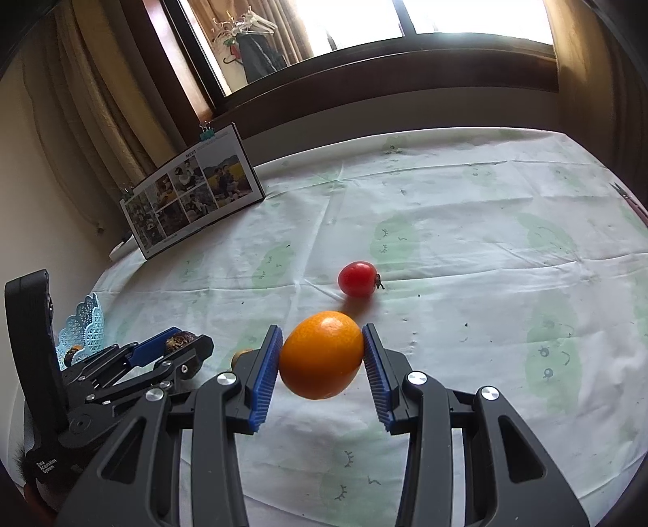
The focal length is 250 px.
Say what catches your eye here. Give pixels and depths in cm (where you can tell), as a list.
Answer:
- red cherry tomato (357, 279): 17.6 cm
- photo board (190, 191): 38.2 cm
- orange (322, 355): 9.9 cm
- light blue lattice basket (83, 324)

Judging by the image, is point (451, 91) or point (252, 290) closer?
point (252, 290)

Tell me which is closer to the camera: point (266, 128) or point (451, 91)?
point (451, 91)

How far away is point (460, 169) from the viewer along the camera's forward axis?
267mm

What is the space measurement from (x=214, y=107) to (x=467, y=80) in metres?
0.851

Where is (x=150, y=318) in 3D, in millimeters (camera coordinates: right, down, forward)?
(-230, 69, 273)

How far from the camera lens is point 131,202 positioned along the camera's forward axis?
1.245ft

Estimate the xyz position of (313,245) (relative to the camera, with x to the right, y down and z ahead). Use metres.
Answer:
(-0.008, -0.022, 0.256)

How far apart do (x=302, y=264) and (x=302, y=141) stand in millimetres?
589

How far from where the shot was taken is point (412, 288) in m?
0.177

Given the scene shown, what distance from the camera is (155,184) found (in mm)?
371

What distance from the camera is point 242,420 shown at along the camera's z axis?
6.1 cm

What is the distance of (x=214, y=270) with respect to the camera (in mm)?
291

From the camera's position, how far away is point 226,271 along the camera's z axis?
0.920 feet

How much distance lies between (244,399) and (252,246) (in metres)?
0.248

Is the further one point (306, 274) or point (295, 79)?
point (295, 79)

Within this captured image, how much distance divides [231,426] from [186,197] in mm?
425

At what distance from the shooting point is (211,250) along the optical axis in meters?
0.333
